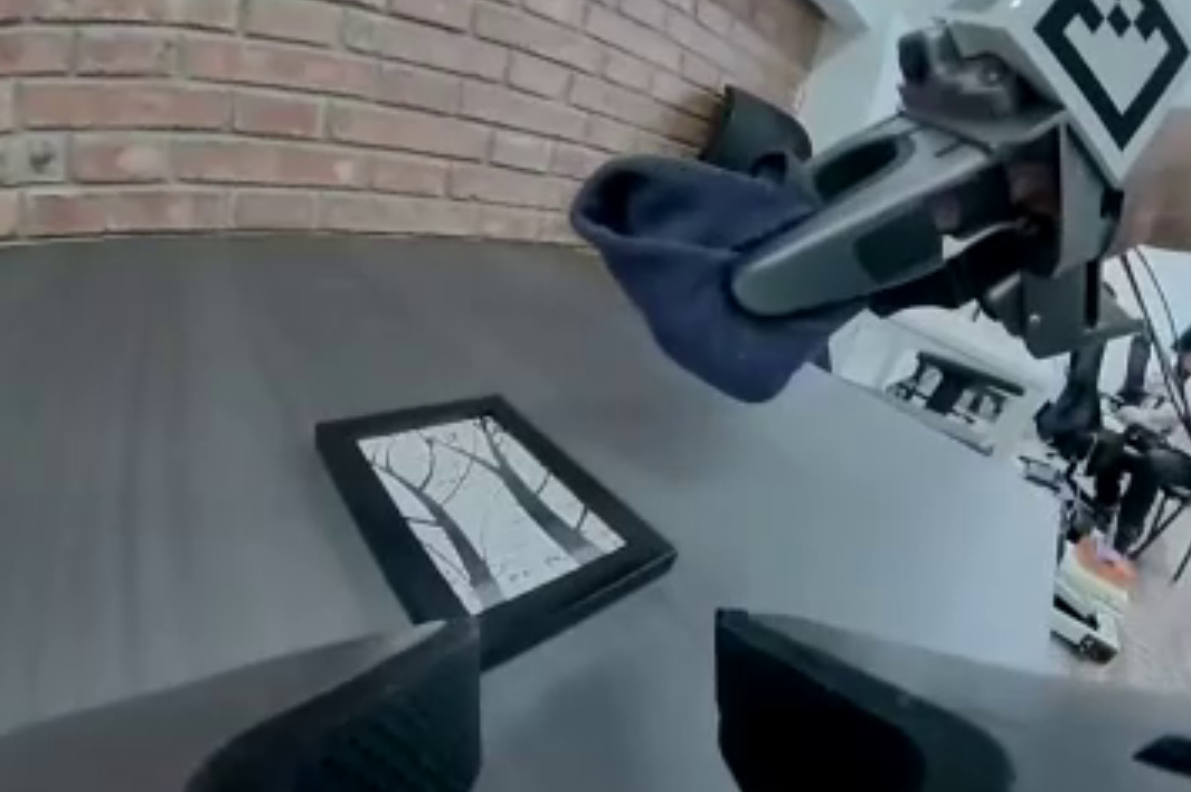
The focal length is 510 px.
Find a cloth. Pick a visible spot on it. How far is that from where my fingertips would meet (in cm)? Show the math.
Where the fingertips would meet: at (630, 608), depth ≈ 11.0 cm
Cloth: at (672, 226), depth ≈ 18.1 cm
Forward = object depth - fingertip depth = 18.1 - 11.0 = 7.1 cm
Right of the fingertips ≈ 2.0 cm
Down from the fingertips ≈ -10.8 cm
Distance = √(forward² + right² + down²) = √(7.1² + 2.0² + (-10.8)²) = 13.1 cm
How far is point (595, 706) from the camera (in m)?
0.15
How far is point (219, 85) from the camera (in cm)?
45.0
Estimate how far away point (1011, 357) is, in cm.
94.7
